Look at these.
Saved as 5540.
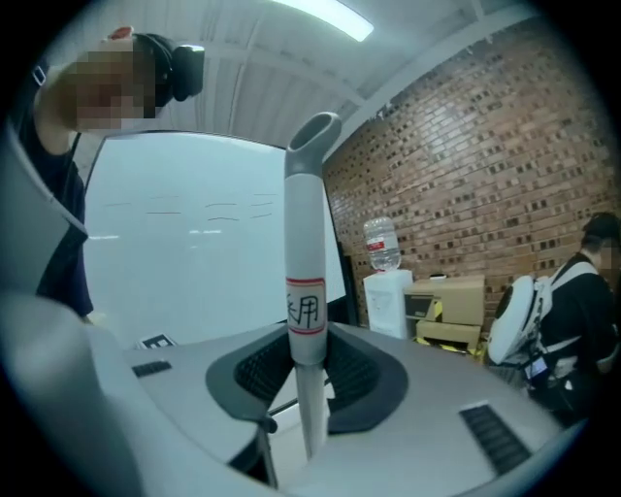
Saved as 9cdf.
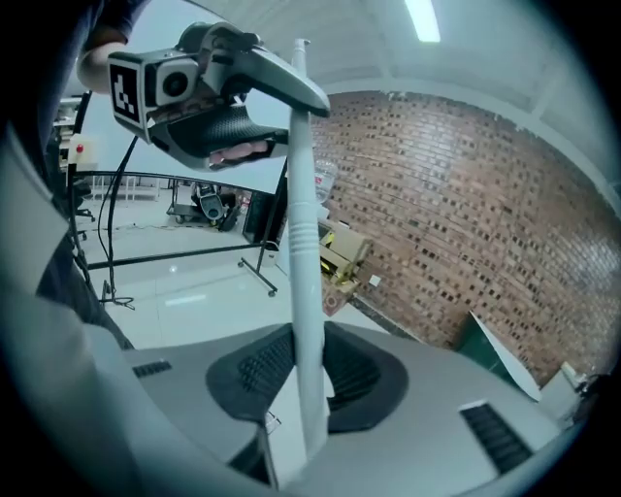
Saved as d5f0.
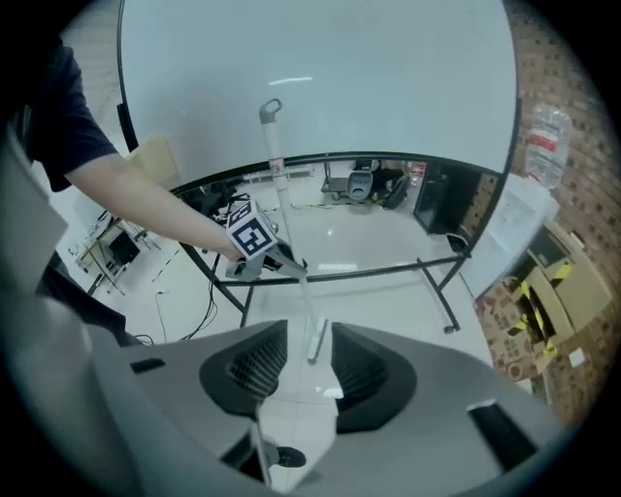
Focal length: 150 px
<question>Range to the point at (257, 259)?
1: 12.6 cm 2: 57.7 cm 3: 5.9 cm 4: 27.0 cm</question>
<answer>4</answer>
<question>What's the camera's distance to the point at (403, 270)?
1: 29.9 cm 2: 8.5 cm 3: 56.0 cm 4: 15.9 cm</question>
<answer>3</answer>
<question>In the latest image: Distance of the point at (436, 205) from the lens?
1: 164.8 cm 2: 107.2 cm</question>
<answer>2</answer>
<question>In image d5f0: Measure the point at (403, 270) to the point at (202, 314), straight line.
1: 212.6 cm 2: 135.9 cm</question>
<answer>2</answer>
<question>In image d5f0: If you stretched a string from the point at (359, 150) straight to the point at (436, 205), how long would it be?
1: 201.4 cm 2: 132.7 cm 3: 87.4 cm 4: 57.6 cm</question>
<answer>2</answer>
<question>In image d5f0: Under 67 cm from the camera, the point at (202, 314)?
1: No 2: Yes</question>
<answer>1</answer>
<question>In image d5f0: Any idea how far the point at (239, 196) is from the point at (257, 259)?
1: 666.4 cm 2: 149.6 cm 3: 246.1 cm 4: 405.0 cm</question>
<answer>3</answer>
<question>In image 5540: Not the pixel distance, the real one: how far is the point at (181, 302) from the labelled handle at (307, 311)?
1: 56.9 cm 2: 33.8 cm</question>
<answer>1</answer>
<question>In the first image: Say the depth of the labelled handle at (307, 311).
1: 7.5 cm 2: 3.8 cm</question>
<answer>1</answer>
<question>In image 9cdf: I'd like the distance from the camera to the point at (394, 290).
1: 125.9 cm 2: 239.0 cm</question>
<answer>1</answer>
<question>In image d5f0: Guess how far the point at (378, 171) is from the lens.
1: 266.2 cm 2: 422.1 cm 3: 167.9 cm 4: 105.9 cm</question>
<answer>3</answer>
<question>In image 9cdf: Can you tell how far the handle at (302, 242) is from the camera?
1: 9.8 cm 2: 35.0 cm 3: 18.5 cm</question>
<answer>1</answer>
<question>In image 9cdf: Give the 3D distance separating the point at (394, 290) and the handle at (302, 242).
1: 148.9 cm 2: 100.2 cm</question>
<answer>1</answer>
